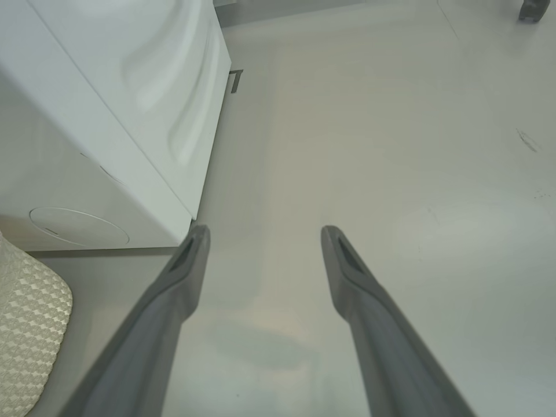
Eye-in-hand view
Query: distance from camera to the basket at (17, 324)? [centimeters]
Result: 26.2 cm.
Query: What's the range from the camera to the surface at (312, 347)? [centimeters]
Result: 28.7 cm.
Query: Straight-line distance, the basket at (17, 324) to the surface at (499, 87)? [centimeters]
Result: 74.2 cm.
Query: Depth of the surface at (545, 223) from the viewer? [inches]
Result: 13.1 in.
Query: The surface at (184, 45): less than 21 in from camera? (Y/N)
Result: Y.
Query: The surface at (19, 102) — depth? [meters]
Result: 0.176 m.
